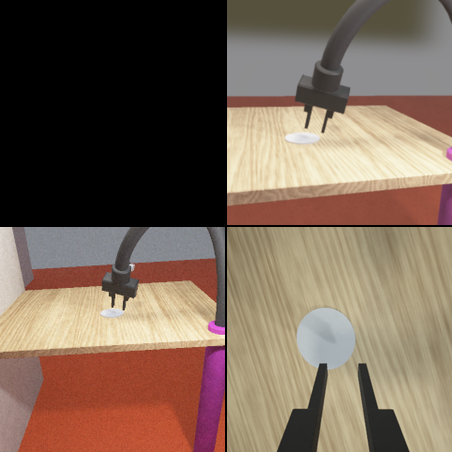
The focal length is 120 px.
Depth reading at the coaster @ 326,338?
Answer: Roughly 19.1 centimeters
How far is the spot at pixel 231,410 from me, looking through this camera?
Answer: Roughly 26.5 centimeters
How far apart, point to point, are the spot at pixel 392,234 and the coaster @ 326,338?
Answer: Roughly 17.1 centimeters
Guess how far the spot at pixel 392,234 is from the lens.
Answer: Roughly 15.8 centimeters
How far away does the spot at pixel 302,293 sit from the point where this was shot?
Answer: Roughly 19.8 centimeters
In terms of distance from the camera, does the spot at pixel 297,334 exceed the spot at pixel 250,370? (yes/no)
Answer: No
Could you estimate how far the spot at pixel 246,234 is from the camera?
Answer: Roughly 21.4 centimeters
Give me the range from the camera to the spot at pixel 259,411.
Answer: Roughly 24.5 centimeters
